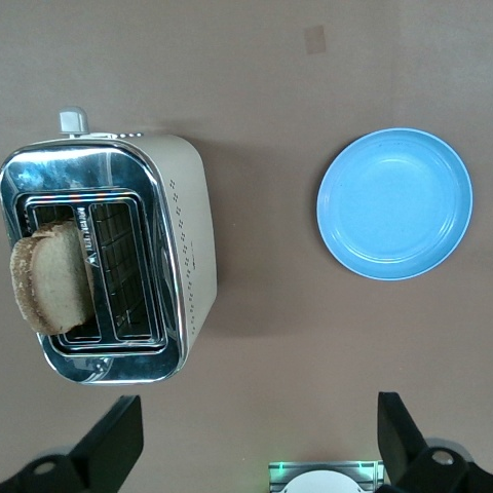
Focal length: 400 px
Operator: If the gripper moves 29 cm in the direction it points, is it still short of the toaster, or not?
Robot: no
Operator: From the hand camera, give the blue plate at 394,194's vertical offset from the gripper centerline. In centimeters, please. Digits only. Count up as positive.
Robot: 10
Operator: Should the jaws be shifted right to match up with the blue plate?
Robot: yes
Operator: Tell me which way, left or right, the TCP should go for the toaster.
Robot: left
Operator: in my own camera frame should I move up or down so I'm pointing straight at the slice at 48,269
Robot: up
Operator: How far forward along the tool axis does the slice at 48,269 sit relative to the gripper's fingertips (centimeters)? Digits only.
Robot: 19
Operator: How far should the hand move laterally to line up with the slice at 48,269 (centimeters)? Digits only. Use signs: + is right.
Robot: -20
